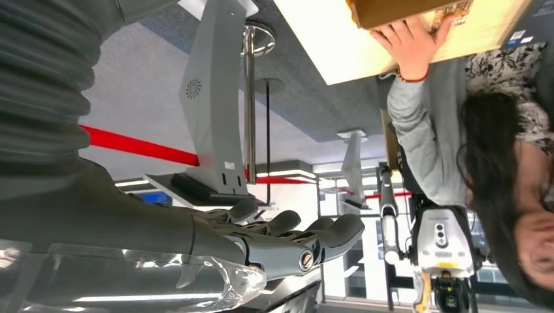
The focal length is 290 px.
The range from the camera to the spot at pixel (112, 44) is 187 cm.
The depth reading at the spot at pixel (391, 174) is 239 cm.
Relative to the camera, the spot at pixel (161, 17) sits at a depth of 166 cm.
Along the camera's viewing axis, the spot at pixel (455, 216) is 198 cm out.
